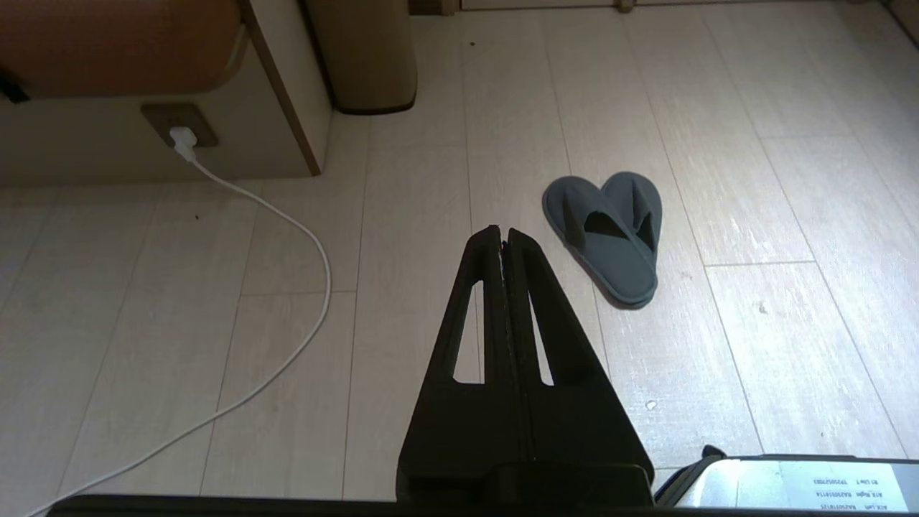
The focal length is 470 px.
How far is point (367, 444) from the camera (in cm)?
66.4
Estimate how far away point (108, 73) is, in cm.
53.1
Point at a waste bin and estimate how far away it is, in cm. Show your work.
Position in the image: (362, 27)
Edge pixels: (323, 59), (413, 47)
Apparent size = √((413 - 323)² + (59 - 47)²) = 91 px
Physical size ≈ 16.7 cm
Depth = focal length × physical size / apparent size = 470 × 16.7 / 91 = 86.3 cm
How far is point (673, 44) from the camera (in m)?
1.060
